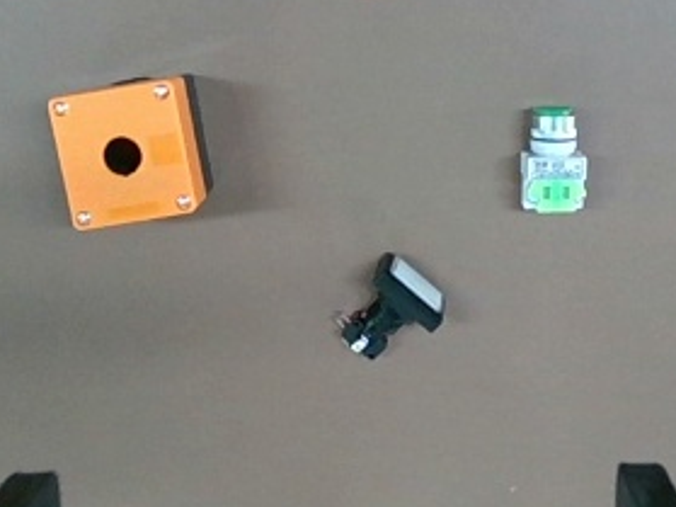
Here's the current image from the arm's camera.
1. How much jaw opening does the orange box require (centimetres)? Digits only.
7.9
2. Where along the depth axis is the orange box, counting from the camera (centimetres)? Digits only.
53.2
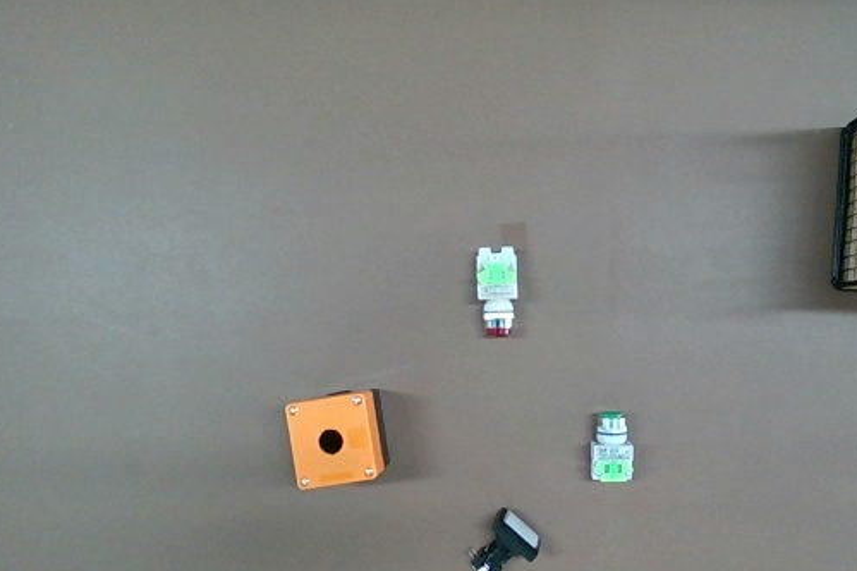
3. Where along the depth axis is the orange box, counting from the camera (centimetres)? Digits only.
58.9
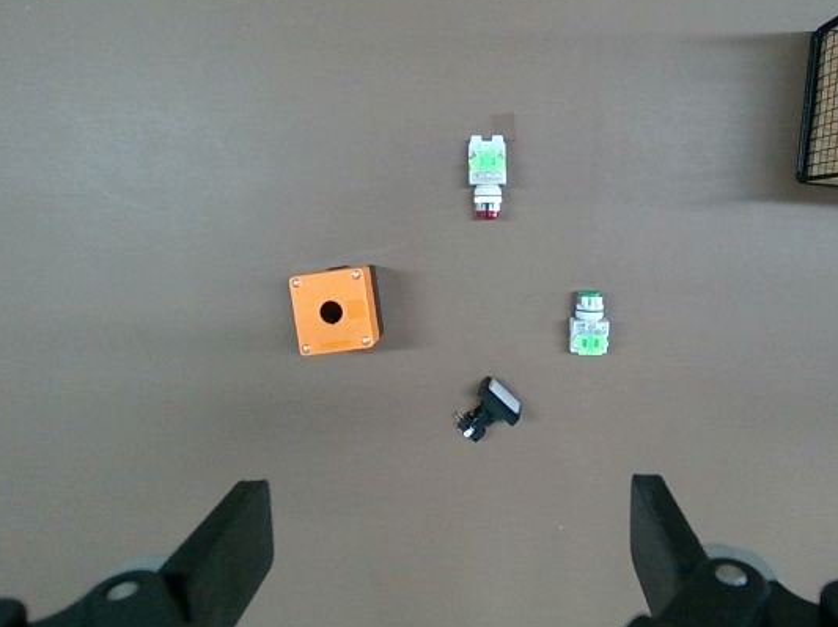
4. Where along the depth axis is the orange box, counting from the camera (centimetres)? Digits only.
57.8
